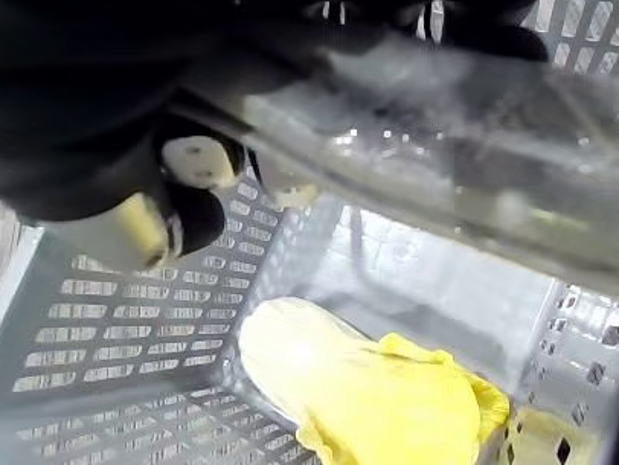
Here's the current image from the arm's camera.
camera-to-point at 154,403 distance: 286 mm
camera-to-point at 206,32 distance: 61 mm
camera-to-point at 162,189 distance: 90 mm
camera-to-point at 474,357 distance: 313 mm
camera-to-point at 26,278 distance: 231 mm
camera-to-point at 70,323 distance: 251 mm
measured depth of the point at 418,269: 341 mm
direct distance the point at 26,278–the point at 154,403: 110 mm
